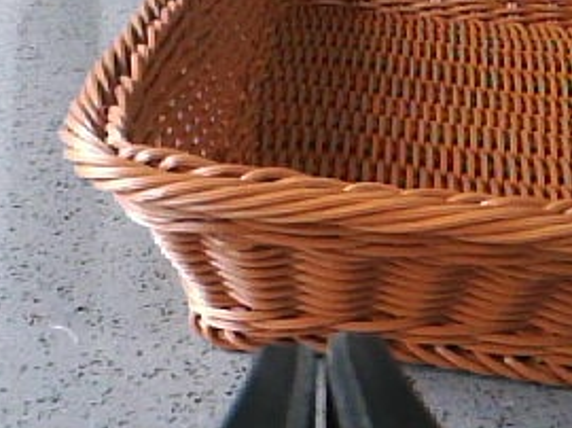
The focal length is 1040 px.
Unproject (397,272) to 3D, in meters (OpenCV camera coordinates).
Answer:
(0.029, 0.015, 0.268)

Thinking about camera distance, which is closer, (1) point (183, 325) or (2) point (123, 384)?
(2) point (123, 384)

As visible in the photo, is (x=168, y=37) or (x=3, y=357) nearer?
(x=3, y=357)

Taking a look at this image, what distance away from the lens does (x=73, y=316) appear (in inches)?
12.37

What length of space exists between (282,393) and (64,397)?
0.195 meters

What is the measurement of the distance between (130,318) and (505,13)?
0.296m

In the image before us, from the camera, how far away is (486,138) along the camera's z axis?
16.02 inches

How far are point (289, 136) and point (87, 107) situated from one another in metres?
0.129

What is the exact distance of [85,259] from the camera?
13.37 inches

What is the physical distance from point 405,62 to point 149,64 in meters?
0.178

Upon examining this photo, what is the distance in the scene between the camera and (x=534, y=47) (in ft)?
1.622

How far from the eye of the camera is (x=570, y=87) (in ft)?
1.496

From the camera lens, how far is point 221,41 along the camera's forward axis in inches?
15.95

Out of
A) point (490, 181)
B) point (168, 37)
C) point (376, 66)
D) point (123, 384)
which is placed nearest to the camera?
point (123, 384)

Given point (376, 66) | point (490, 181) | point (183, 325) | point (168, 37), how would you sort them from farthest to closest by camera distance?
point (376, 66) > point (490, 181) > point (168, 37) > point (183, 325)

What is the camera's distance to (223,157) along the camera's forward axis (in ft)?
1.204

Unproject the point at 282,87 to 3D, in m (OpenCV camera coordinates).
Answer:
(-0.001, -0.053, 0.438)

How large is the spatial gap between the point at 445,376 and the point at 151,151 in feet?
0.356

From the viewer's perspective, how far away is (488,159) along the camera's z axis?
0.394m

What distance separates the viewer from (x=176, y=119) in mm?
333

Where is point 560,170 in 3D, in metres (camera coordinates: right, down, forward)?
(0.104, -0.016, 0.389)

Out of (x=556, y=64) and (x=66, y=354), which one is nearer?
(x=66, y=354)

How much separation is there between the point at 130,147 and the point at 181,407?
73mm
